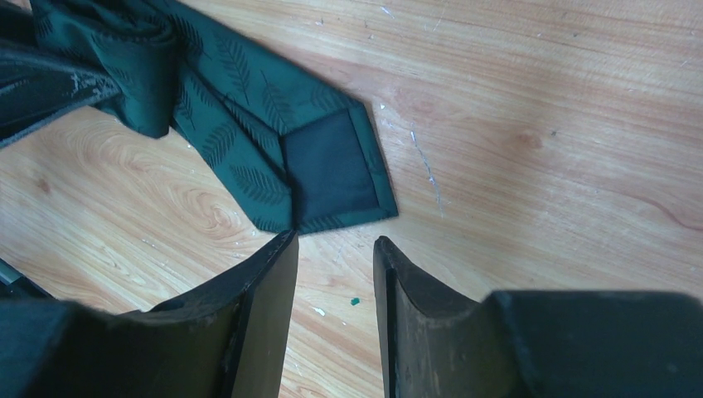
The distance between the lens and the spot at pixel column 65, row 215 is 30 cm.
The vector from the spot at pixel column 200, row 113 to the spot at pixel column 31, row 25 has a length of 10 cm.
From the lens, the spot at pixel column 109, row 141 is about 25 cm away.
